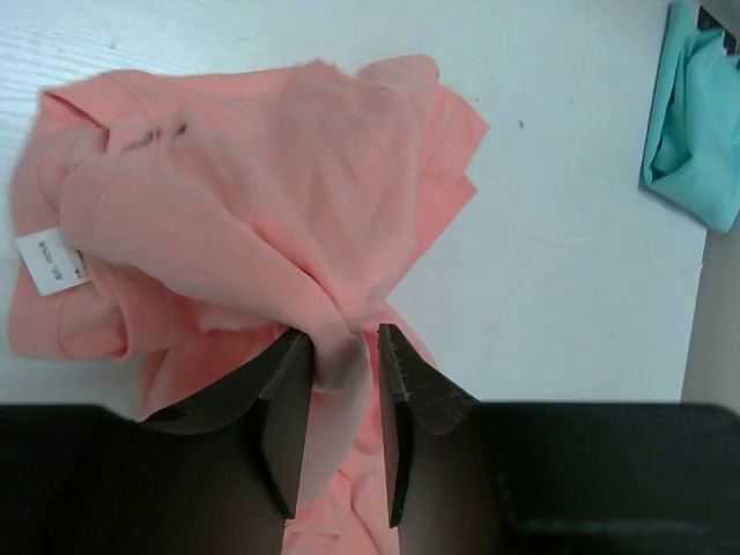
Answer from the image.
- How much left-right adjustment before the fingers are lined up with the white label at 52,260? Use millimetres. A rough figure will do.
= 138 left
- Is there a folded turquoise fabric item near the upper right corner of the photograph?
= Yes, a folded turquoise fabric item is visible there.
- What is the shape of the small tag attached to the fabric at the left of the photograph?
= The tag is approximately rectangular.
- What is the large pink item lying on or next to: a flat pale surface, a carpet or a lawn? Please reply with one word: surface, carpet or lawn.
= Surface
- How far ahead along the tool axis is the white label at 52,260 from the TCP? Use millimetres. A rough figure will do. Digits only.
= 56
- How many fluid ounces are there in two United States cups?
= 16 fluid ounces
